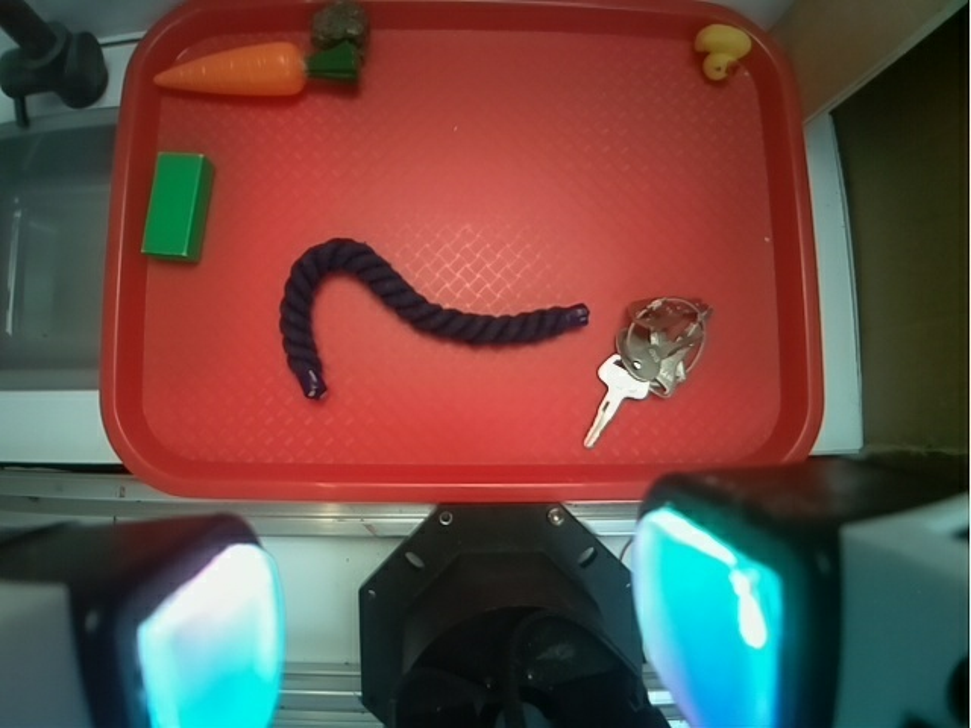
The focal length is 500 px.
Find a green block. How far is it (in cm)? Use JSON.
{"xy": [178, 207], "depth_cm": 26.8}
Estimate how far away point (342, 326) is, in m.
0.280
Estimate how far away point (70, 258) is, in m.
0.281
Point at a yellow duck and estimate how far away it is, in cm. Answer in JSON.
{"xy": [722, 50], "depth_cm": 28.7}
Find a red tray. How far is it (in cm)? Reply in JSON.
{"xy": [455, 461], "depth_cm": 27.8}
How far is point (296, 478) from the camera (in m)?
0.267
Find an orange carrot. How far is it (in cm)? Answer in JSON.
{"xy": [234, 70], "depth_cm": 27.5}
